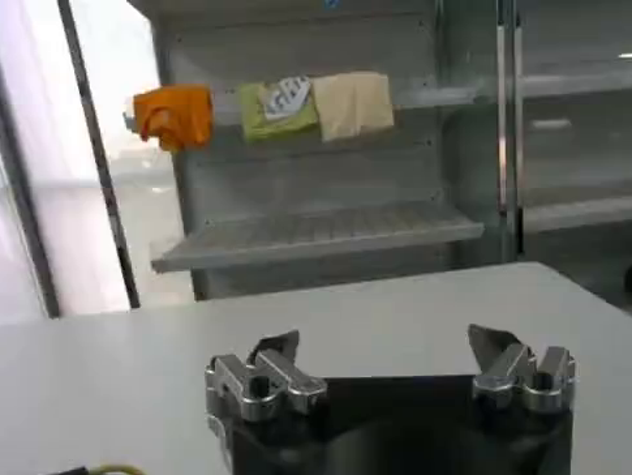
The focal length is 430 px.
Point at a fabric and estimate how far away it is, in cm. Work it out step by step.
Location: (276, 103)
Edges: (242, 114), (313, 103)
Apparent size = sqrt((313 - 242)^2 + (114 - 103)^2) = 72 px
Real size ≈ 17.9 cm
Depth = focal length * real size / apparent size = 430 * 17.9 / 72 = 106.9 cm
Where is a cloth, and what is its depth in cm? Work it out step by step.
Location: (172, 108)
Edges: (136, 118), (211, 118)
Apparent size = 211 - 136 = 75 px
Real size ≈ 18.5 cm
Depth = focal length * real size / apparent size = 430 * 18.5 / 75 = 106.1 cm
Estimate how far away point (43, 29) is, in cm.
153.6
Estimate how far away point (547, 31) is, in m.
1.450
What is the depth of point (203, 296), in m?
1.544
